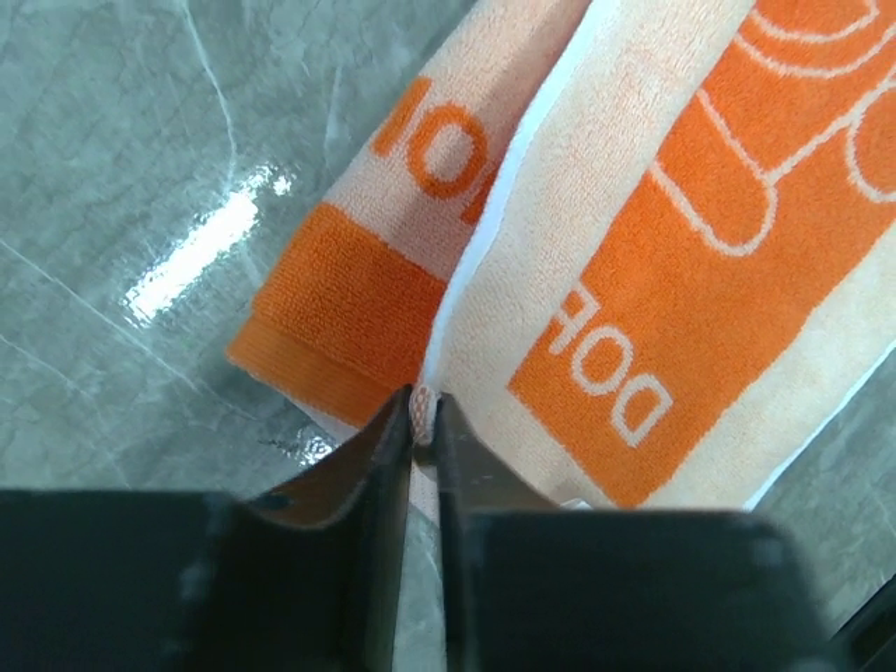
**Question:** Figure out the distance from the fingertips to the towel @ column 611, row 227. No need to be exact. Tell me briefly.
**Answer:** The gap is 10 cm.

